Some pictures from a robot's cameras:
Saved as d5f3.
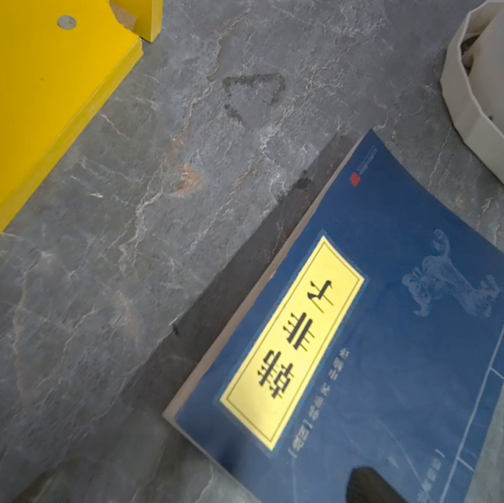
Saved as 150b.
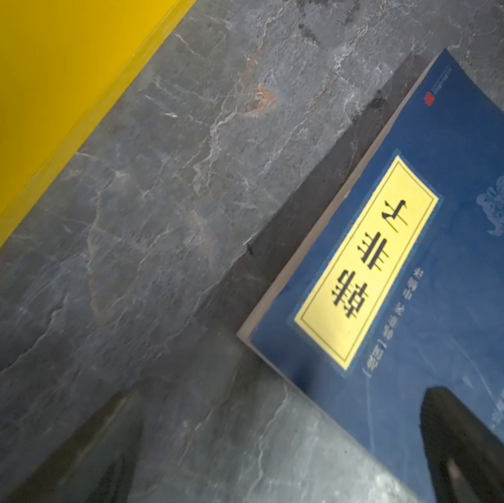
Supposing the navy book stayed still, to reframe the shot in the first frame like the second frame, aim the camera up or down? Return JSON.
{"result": "down"}
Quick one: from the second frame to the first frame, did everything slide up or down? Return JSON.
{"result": "down"}
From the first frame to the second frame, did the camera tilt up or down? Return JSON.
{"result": "down"}
